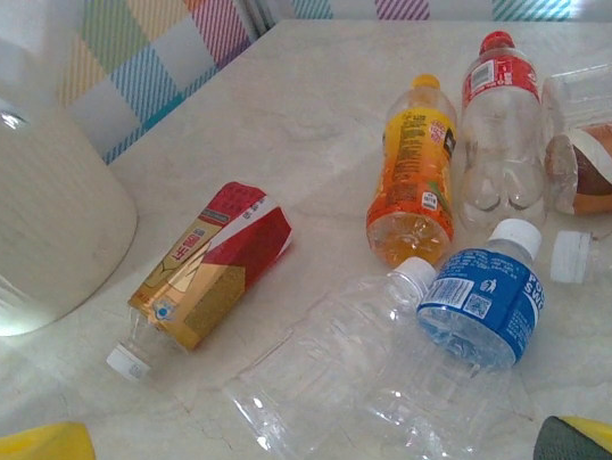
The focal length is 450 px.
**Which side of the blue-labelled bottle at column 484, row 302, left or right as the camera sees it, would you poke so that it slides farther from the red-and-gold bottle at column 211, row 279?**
left

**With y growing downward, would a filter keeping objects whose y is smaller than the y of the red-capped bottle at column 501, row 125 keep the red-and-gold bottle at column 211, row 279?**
no

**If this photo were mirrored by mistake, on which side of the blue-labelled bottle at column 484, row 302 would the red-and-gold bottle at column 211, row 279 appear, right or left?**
right

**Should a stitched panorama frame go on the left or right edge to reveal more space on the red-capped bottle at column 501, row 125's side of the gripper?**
right

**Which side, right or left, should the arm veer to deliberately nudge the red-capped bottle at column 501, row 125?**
right

